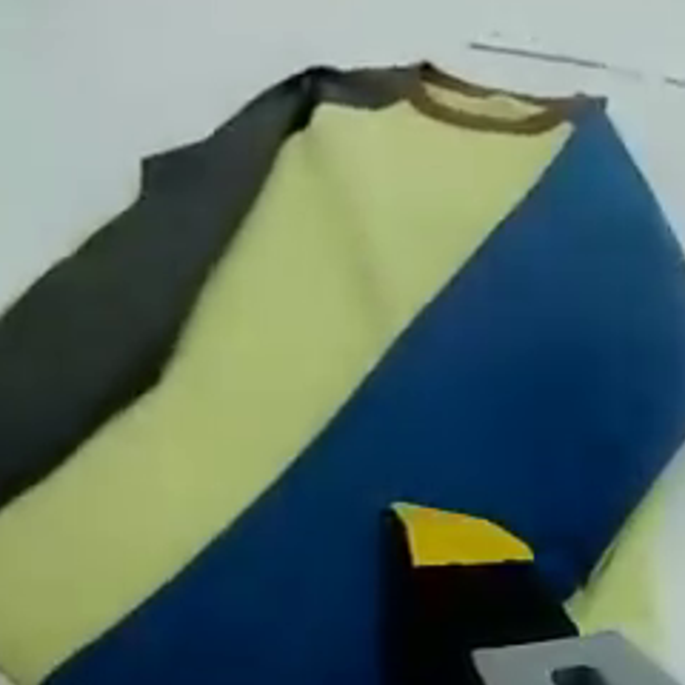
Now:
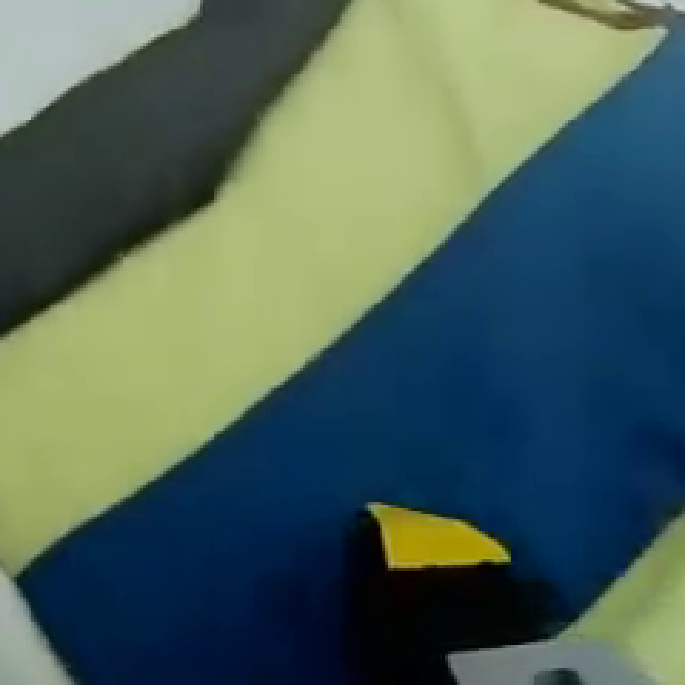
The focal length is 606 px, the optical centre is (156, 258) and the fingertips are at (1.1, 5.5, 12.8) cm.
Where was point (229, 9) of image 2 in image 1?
[167, 187]
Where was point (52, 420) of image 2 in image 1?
[50, 572]
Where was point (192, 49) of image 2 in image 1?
[135, 232]
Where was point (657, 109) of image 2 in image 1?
[566, 212]
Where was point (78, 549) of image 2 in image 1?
[85, 666]
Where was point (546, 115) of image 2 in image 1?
[460, 241]
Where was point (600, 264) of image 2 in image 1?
[510, 376]
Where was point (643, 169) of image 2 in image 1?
[551, 276]
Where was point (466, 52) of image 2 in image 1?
[384, 190]
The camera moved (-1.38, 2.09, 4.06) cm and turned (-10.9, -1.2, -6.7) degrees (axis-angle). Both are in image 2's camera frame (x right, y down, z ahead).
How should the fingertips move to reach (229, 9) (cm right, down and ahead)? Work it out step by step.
Same point in image 1: (167, 187)
Lens distortion: too large to triangulate
Depth by eye ≈ 29.0 cm
Right of the camera ≈ 3.7 cm
Down from the camera ≈ -12.7 cm
Offset = (right, down, depth) − fingertips = (3.7, -12.7, 29.0) − (1.1, 5.5, 12.8) = (2.6, -18.2, 16.2) cm
Between the fingers? no
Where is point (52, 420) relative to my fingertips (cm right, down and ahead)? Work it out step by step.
Same point in image 1: (50, 572)
Lens distortion: too large to triangulate
Depth by eye ≈ 16.1 cm
Right of the camera ≈ -2.9 cm
Down from the camera ≈ 4.5 cm
Offset = (right, down, depth) − fingertips = (-2.9, 4.5, 16.1) − (1.1, 5.5, 12.8) = (-4.0, -1.0, 3.3) cm
Between the fingers? no
